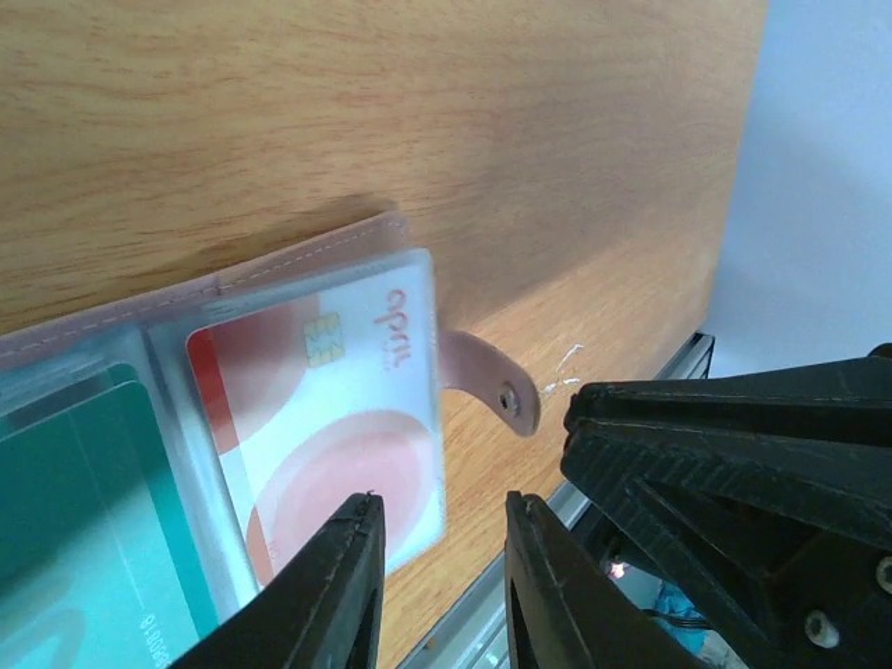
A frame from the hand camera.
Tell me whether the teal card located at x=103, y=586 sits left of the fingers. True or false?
True.
